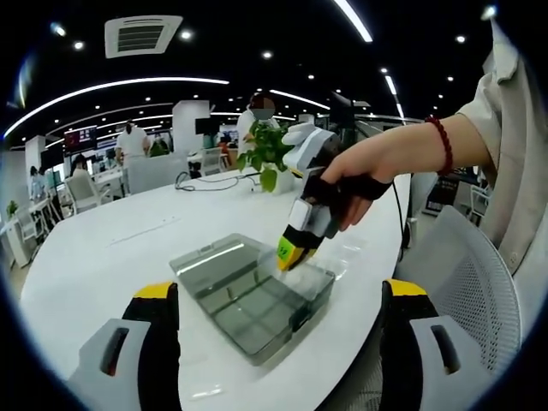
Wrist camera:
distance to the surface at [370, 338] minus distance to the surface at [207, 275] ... -9.2 centimetres
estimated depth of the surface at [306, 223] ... 19.0 centimetres
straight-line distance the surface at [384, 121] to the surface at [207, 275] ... 639.8 centimetres
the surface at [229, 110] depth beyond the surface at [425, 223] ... 335.2 centimetres
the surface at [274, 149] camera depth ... 68.0 centimetres
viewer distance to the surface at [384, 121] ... 472.8 centimetres
